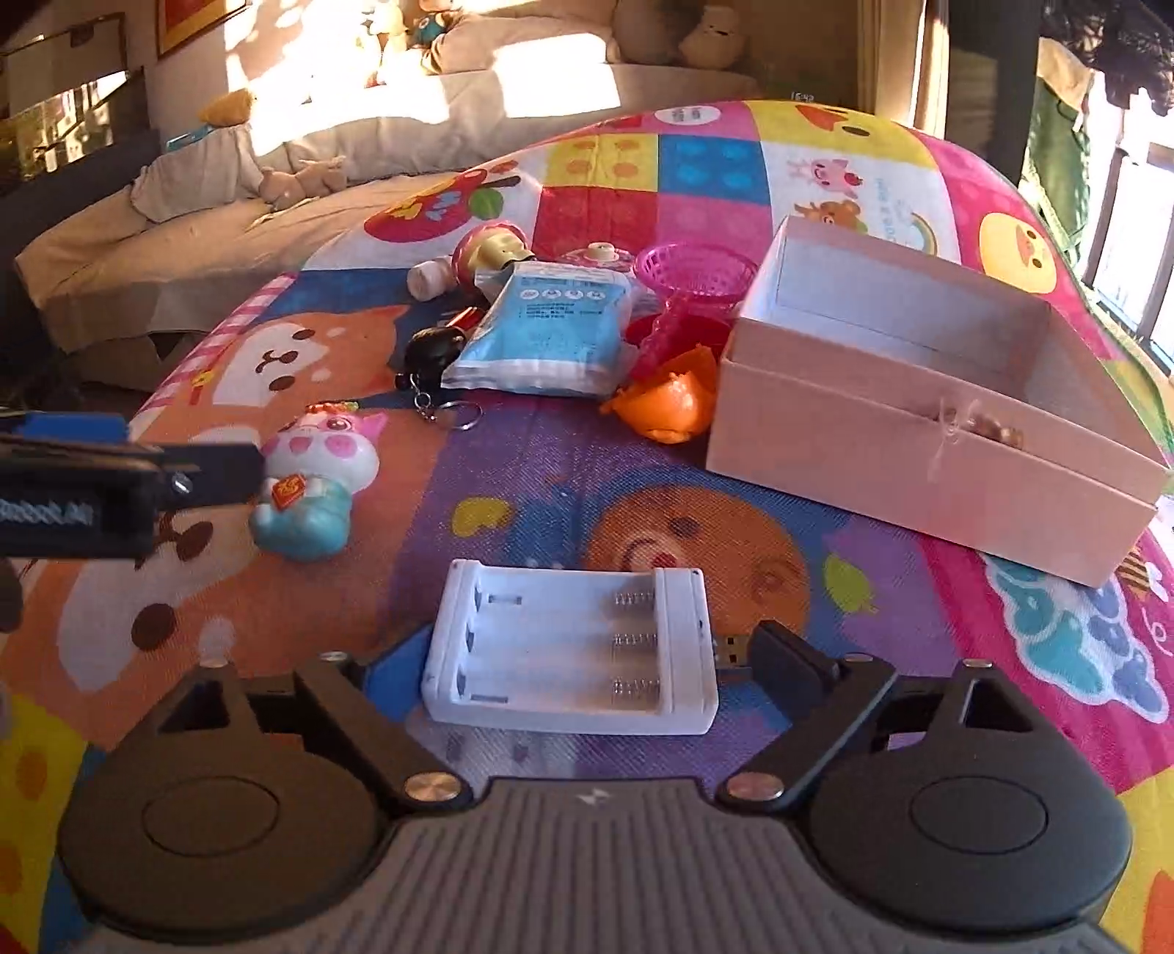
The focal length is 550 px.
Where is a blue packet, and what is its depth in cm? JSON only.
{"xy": [547, 331], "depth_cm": 23.5}
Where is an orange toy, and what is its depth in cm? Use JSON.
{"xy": [672, 401], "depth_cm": 20.1}
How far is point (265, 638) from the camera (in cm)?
15.5
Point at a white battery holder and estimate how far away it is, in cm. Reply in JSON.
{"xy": [573, 661], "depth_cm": 12.3}
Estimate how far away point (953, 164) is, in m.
0.413
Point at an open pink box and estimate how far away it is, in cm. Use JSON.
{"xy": [918, 456], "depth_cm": 17.2}
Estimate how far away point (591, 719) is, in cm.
11.4
